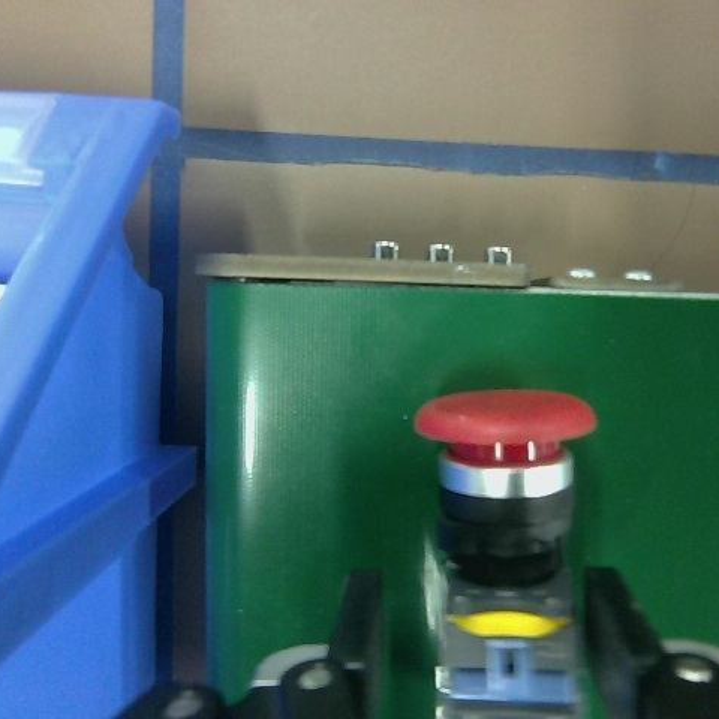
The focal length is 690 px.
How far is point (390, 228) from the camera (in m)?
0.239
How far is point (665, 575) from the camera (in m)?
0.175
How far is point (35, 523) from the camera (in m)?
0.147
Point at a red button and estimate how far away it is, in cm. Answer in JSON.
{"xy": [507, 420], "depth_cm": 14.7}
